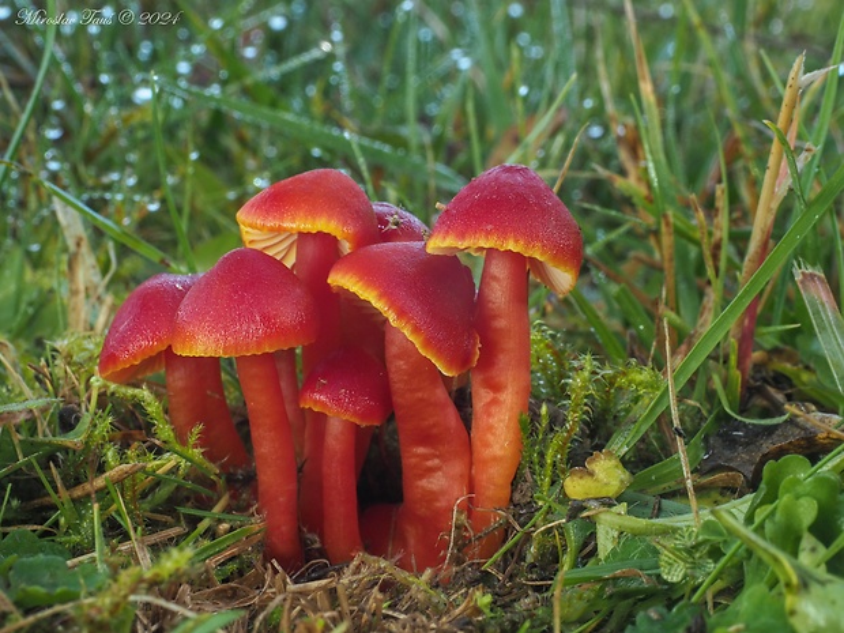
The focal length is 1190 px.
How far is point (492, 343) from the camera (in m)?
0.152
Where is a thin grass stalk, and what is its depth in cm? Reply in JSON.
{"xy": [765, 223], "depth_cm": 16.6}
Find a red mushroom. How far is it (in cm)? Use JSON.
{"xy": [504, 312], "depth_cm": 15.1}
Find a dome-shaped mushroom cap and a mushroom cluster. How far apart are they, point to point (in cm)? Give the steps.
Dome-shaped mushroom cap: pixel (513, 223), depth ≈ 14.1 cm
Mushroom cluster: pixel (361, 357), depth ≈ 15.6 cm
Offset in the image plane ≈ 2.5 cm
Depth offset = 15.6 − 14.1 = 1.5 cm
Total distance = √(offset in the image plane² + depth offset²) = √(2.5² + 1.5²) = 2.9 cm
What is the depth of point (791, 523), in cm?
12.7
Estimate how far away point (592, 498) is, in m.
0.146
